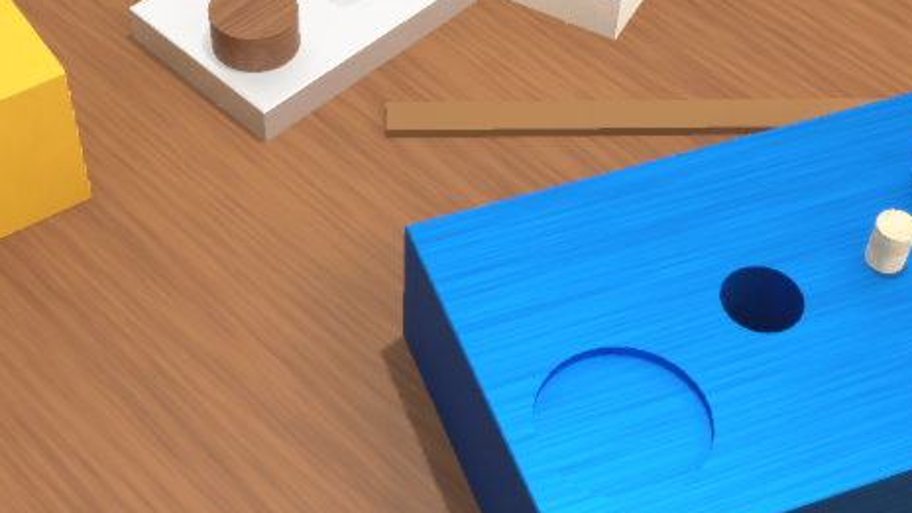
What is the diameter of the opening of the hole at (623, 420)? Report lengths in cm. 4.5
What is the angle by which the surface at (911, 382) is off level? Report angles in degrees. 0
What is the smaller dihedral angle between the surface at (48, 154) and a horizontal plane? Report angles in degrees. 90
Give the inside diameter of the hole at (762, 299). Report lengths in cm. 2.2
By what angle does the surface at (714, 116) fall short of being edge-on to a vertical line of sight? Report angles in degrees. 89
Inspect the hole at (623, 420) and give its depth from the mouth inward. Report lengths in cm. 0.3
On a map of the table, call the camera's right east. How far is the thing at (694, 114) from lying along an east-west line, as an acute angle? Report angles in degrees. 3
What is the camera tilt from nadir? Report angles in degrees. 39
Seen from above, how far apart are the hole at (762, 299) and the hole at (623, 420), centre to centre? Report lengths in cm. 5.5
